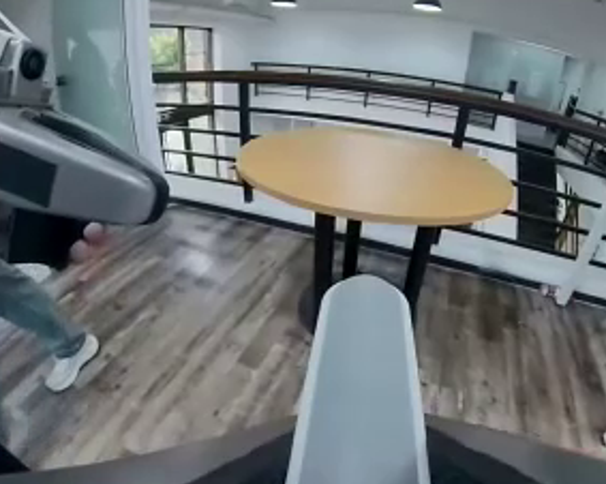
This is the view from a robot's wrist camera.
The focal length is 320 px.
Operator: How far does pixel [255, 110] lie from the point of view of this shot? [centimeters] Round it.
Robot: about 205 centimeters
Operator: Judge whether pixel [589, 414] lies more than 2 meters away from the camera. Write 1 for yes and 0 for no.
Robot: 0
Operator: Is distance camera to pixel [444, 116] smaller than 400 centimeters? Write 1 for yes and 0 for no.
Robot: 0
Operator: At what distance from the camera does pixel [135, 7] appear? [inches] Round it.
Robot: about 70 inches
